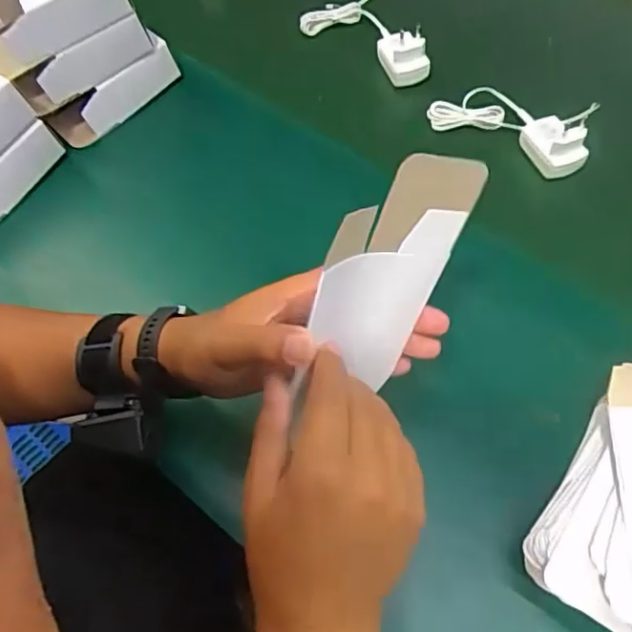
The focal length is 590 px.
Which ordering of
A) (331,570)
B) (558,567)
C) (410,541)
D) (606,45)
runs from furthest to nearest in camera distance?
(606,45), (558,567), (410,541), (331,570)

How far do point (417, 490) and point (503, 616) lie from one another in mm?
173

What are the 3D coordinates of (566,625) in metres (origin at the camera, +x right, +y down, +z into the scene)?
(0.168, 0.208, 0.399)

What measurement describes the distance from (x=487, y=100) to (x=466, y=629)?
489 millimetres

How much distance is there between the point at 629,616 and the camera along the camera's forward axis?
1.086 feet

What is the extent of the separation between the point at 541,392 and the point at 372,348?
0.580ft

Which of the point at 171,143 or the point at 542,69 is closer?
the point at 171,143

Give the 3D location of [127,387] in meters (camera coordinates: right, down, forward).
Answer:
(-0.126, 0.048, 0.398)

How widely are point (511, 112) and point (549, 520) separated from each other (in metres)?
0.415

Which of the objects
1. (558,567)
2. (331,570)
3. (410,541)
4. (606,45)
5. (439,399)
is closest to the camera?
(331,570)

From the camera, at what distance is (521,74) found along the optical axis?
80.9cm

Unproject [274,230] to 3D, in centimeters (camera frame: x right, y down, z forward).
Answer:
(-4.6, -9.5, 65.9)

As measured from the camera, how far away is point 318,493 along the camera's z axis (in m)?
0.266

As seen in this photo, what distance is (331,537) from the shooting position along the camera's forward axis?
26.2 centimetres

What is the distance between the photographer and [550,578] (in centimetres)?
36.2

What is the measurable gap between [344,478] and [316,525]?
0.078 ft

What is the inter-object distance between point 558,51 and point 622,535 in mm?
653

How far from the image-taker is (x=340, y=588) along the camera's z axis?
0.262m

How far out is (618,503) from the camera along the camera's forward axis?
1.193ft

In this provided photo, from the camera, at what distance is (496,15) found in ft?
2.550

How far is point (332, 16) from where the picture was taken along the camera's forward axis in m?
0.691

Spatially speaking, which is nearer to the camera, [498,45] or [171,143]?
[171,143]

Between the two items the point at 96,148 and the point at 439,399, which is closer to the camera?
the point at 439,399
